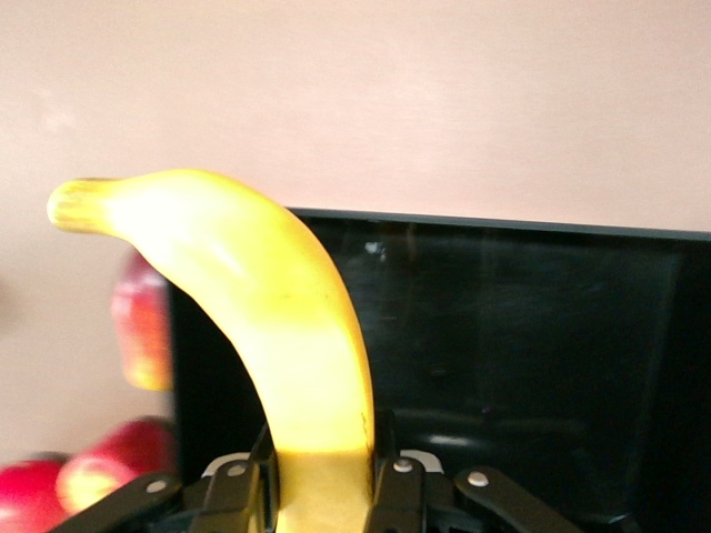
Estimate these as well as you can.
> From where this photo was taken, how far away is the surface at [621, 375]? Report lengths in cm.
About 30.4 centimetres.
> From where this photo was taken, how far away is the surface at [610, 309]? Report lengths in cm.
About 29.6 centimetres.
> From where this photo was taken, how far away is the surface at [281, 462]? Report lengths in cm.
About 12.5 centimetres.
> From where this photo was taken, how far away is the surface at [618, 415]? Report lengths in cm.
About 31.0 centimetres.
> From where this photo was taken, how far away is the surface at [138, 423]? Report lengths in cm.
About 36.2 centimetres.
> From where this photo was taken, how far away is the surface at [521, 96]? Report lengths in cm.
About 27.9 centimetres.
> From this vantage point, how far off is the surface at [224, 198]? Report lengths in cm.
The camera is 11.8 centimetres from the surface at [224, 198].
